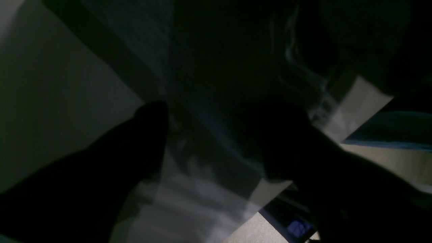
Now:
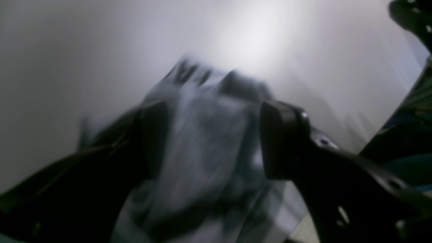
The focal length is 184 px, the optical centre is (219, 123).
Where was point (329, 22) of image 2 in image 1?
out of view
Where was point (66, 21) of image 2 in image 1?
out of view
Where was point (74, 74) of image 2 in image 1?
out of view
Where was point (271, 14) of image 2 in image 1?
out of view
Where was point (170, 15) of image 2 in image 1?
out of view
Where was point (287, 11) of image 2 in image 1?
out of view
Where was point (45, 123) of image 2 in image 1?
out of view
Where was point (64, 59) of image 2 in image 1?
out of view
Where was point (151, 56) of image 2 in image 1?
out of view
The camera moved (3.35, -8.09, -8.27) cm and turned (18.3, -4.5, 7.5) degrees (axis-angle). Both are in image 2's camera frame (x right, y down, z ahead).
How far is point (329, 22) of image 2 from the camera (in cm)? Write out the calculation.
Same point in image 1: out of view, so can't triangulate
Depth by eye ≈ 37.4 cm
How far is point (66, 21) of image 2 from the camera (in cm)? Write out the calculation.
Same point in image 1: out of view, so can't triangulate
Depth by eye ≈ 24.6 cm
